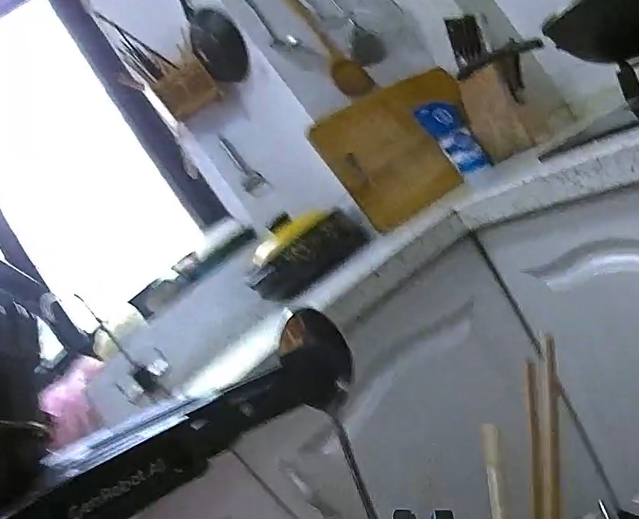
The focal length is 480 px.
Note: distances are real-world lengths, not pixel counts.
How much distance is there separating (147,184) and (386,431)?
98.3 cm

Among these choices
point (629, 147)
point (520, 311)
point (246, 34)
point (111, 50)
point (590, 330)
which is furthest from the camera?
point (111, 50)

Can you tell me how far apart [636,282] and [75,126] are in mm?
1432

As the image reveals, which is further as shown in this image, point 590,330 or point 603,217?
point 590,330

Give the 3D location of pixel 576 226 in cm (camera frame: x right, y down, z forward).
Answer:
(30.7, -5.6, 53.4)

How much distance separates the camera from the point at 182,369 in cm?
107.6

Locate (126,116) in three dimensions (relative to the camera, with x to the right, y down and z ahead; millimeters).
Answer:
(-564, -445, 1290)

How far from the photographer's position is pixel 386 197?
99.4 centimetres

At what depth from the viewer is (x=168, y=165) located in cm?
127.7

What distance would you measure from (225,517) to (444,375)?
370 mm

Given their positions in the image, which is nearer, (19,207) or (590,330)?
(590,330)

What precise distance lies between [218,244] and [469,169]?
620 mm

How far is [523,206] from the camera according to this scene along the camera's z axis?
568 mm

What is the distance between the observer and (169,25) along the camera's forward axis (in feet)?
3.779

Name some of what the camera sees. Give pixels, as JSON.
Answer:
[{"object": "metal spoon", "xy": [320, 357]}]

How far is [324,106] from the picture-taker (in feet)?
3.341

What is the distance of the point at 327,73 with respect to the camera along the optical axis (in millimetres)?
1033

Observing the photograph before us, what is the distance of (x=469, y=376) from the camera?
2.246 ft
